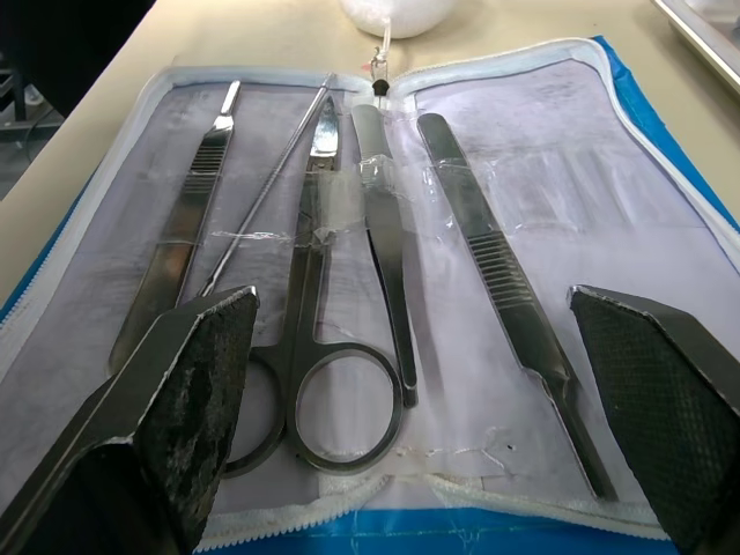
lens-to-spot at pixel (718, 209) distance (m): 0.110
lens-to-spot at pixel (330, 134) distance (m): 0.144
lens-to-spot at pixel (180, 434) distance (m): 0.061
